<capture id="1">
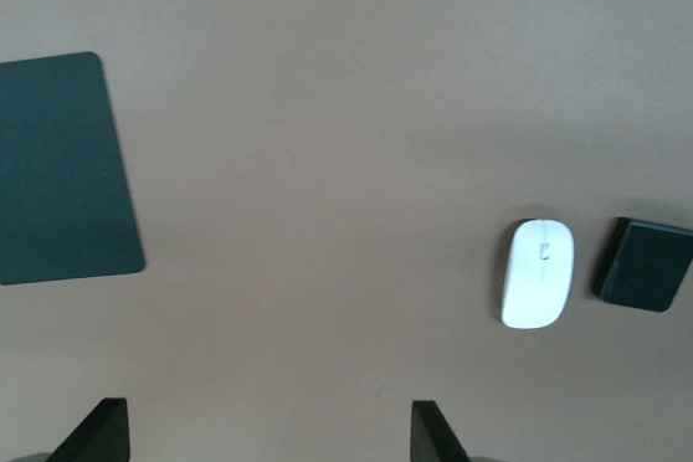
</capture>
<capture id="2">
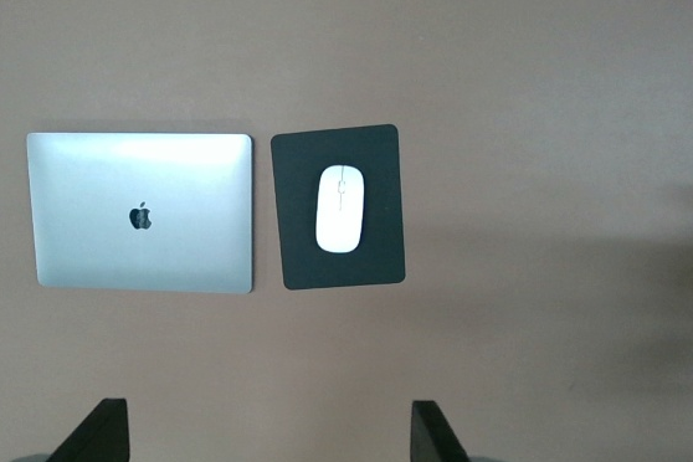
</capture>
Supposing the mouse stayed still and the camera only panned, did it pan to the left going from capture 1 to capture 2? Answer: No.
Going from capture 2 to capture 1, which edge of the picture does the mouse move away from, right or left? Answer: Left.
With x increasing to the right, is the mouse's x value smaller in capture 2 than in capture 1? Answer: Yes.
